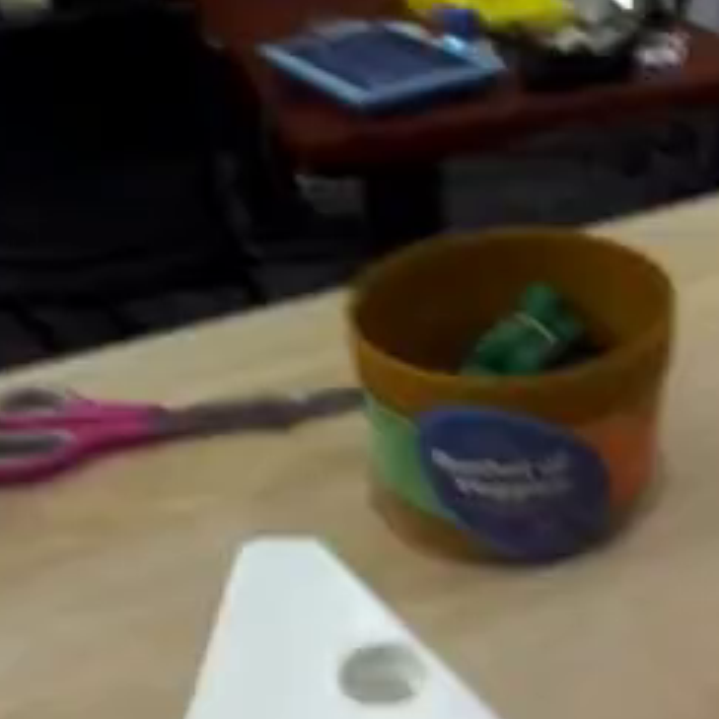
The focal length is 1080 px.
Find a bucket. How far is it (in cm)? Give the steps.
Pixel: (510, 457)
Opposite edges: (368, 395), (658, 395)
Size in pixels = 658 - 368 = 290 px
Physical size: about 11.3 cm
Depth = focal length * physical size / size in pixels = 1080 * 11.3 / 290 = 42.1 cm
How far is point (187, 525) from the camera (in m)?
0.482
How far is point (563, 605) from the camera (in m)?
0.429
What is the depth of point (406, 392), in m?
0.402
